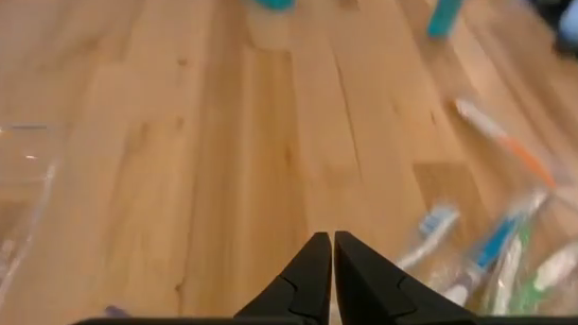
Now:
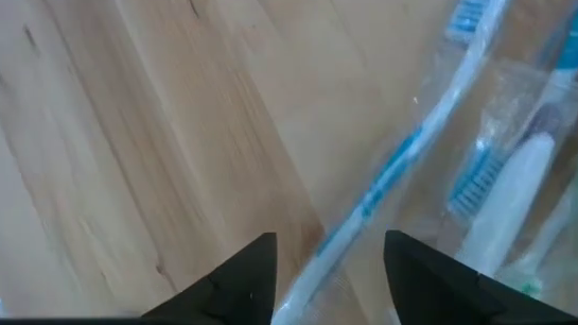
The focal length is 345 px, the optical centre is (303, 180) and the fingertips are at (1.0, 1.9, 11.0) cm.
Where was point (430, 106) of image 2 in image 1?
[405, 253]
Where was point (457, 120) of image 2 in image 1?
[418, 267]
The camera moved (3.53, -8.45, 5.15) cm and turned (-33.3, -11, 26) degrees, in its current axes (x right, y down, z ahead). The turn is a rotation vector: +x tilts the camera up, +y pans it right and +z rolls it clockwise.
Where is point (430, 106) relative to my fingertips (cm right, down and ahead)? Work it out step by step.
In image 1: (405, 253)
Lens distortion: small
With the camera's turn undone = (405, 253) rotated by (33.3, 11, -26) degrees = (471, -33)
Disparity in y = -33 - 106 = -139 px
Pixels from centre = -33 - 180 = -213 px
Depth = (focal length * move down - pixels from centre * move ahead) / disparity = (345 * (-8.45) - (-213) * 5.15) / (-139) = (-2915.25 - (-1096.95)) / (-139) = -1818.3 / (-139) = 13.1 cm
Right of the camera = (x - centre x) * depth / focal length = (430 - 303) * 13.1 / 345 = 4.8 cm
Down from the camera = (y - centre y) * depth / focal length = (106 - 180) * 13.1 / 345 = -2.8 cm
Offset = (right, down, depth) - fingertips = (4.8, -2.8, 13.1) - (1.0, 1.9, 11.0) = (3.8, -4.7, 2.1) cm
If I closed now, would that point be between the fingertips? no
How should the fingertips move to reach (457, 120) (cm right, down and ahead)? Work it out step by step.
In image 1: (418, 267)
Lens distortion: small
With the camera's turn undone = (418, 267) rotated by (33.3, 11, -26) degrees = (491, -25)
Disparity in y = -25 - 120 = -145 px
Pixels from centre = -25 - 180 = -205 px
Depth = (focal length * move down - pixels from centre * move ahead) / disparity = (345 * (-8.45) - (-205) * 5.15) / (-145) = (-2915.25 - (-1055.75)) / (-145) = -1859.5 / (-145) = 12.8 cm
Right of the camera = (x - centre x) * depth / focal length = (457 - 303) * 12.8 / 345 = 5.7 cm
Down from the camera = (y - centre y) * depth / focal length = (120 - 180) * 12.8 / 345 = -2.2 cm
Offset = (right, down, depth) - fingertips = (5.7, -2.2, 12.8) - (1.0, 1.9, 11.0) = (4.7, -4.1, 1.8) cm
If I closed now, would that point be between the fingertips? no
